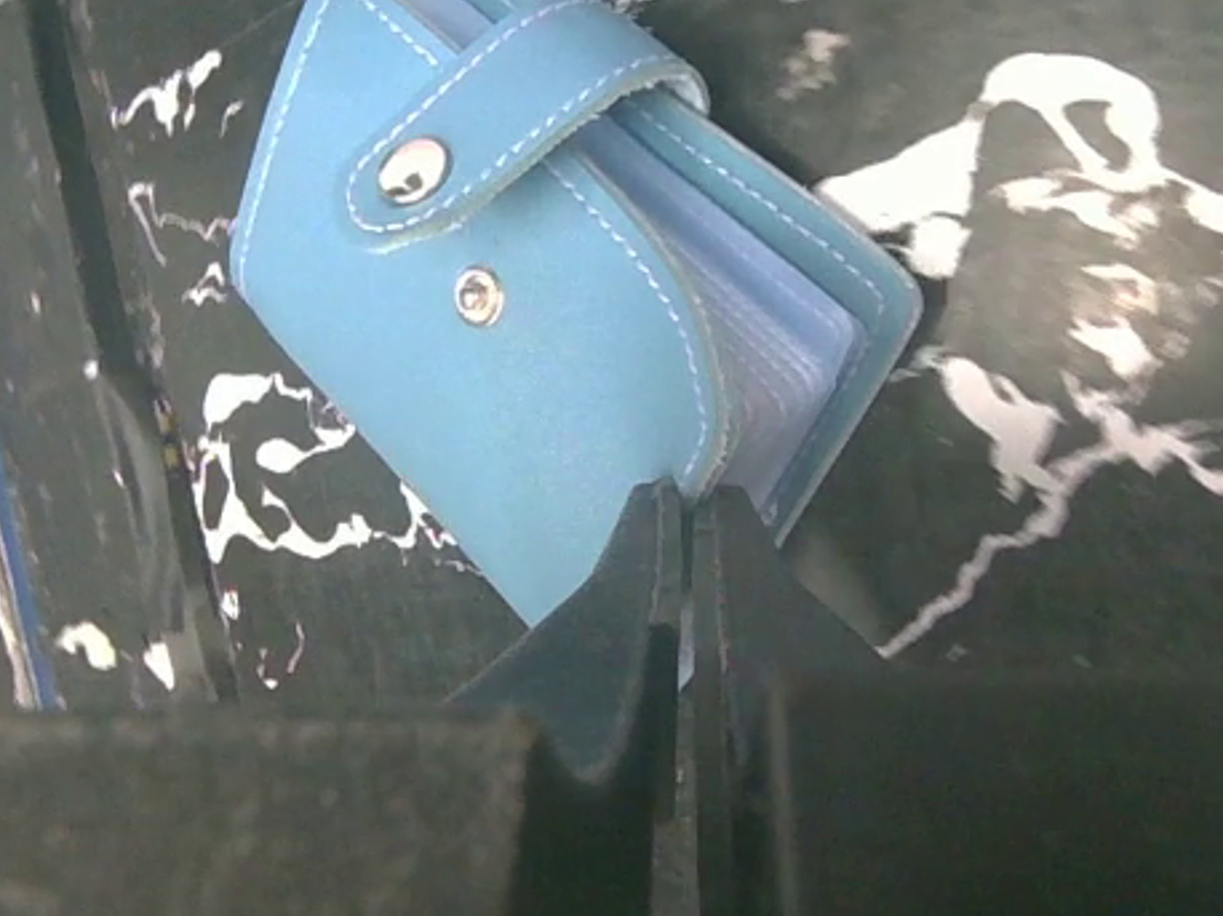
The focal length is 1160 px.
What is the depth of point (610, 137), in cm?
15.8
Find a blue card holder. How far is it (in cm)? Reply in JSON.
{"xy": [578, 305], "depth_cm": 15.1}
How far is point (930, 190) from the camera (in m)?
0.147
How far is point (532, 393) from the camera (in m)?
0.160
